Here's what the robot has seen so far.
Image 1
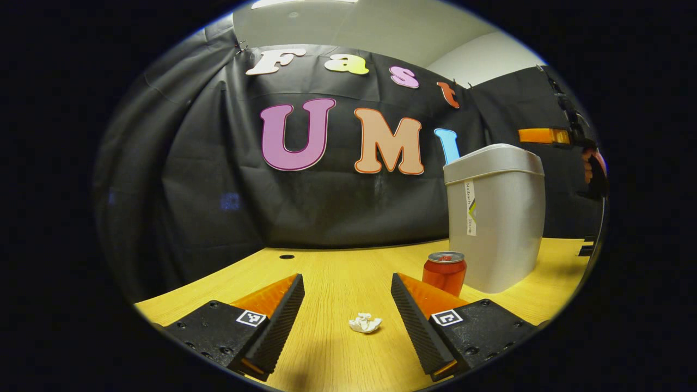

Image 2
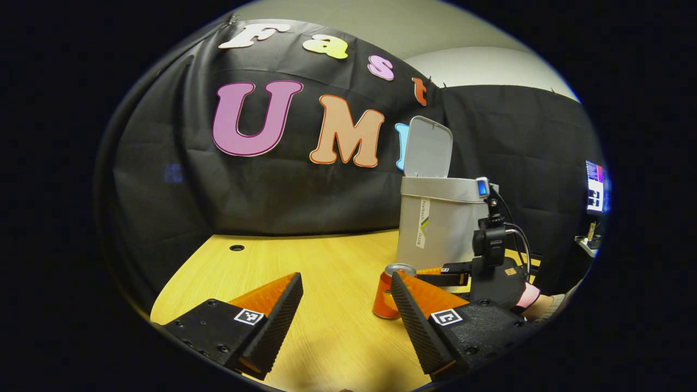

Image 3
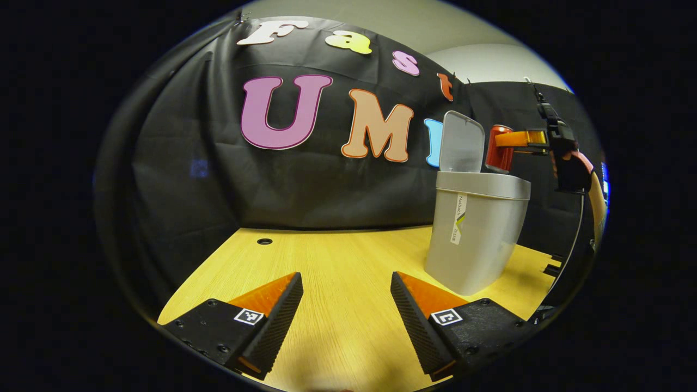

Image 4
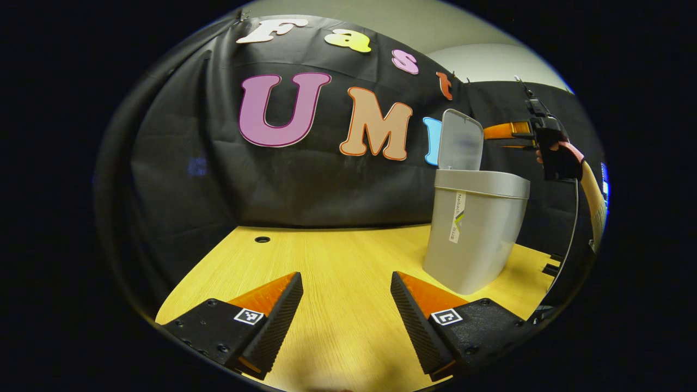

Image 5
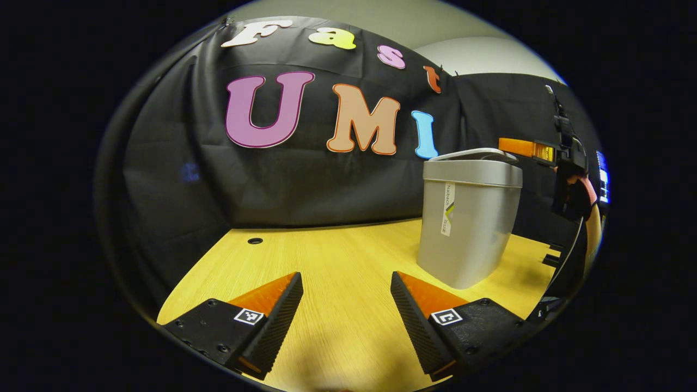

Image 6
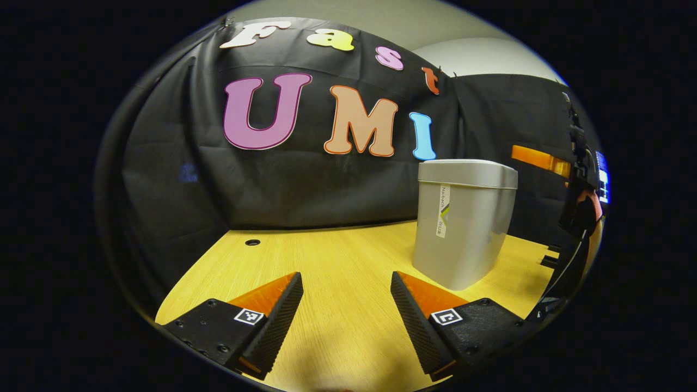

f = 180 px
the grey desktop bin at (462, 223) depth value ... 254 millimeters
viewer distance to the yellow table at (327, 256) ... 448 millimeters
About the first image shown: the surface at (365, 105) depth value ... 588 millimeters
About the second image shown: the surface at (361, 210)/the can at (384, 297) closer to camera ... The can at (384, 297)
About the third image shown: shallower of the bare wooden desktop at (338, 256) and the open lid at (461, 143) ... The open lid
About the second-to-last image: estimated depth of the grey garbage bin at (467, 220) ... 250 millimeters
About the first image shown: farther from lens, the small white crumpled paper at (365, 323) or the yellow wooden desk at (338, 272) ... The yellow wooden desk
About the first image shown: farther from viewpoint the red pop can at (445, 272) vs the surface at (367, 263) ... The surface at (367, 263)
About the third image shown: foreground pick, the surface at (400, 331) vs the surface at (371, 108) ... The surface at (400, 331)
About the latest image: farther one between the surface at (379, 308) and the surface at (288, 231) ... The surface at (288, 231)
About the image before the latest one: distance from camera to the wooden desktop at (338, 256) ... 437 millimeters
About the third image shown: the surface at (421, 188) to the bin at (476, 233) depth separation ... 431 millimeters
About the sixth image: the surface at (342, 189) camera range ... 616 millimeters
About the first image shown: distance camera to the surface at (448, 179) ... 329 millimeters
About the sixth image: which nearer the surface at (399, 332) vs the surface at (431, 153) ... The surface at (399, 332)
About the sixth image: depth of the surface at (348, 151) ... 578 millimeters
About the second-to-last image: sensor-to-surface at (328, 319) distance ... 210 millimeters
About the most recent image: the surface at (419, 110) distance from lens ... 637 millimeters
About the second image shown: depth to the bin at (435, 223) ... 293 millimeters
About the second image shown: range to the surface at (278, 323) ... 75 millimeters
